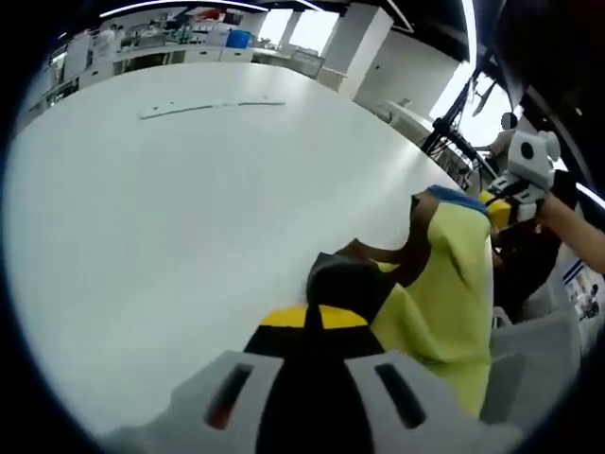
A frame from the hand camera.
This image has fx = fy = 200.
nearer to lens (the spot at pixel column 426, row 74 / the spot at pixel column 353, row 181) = spot at pixel column 353, row 181
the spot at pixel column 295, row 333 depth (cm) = 8
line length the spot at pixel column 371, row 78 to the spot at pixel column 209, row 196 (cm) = 542
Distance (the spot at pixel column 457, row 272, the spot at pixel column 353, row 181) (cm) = 18
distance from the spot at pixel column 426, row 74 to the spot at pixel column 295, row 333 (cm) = 528
